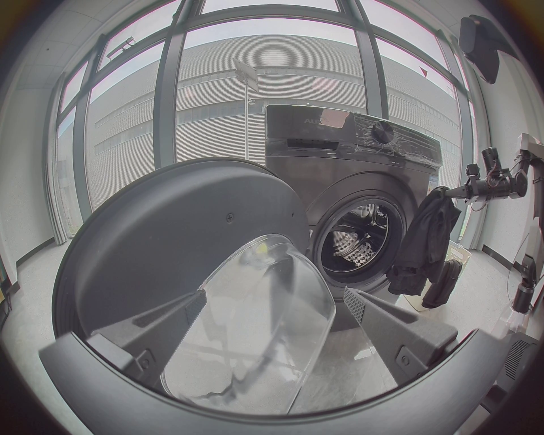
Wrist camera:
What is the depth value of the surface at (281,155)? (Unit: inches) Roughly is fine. 12 inches.
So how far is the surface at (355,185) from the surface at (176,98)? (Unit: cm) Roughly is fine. 125 centimetres.
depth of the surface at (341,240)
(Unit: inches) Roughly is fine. 29 inches.
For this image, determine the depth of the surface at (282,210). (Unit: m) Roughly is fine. 0.20 metres.
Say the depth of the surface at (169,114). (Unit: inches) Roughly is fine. 29 inches.
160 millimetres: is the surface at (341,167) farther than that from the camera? Yes.
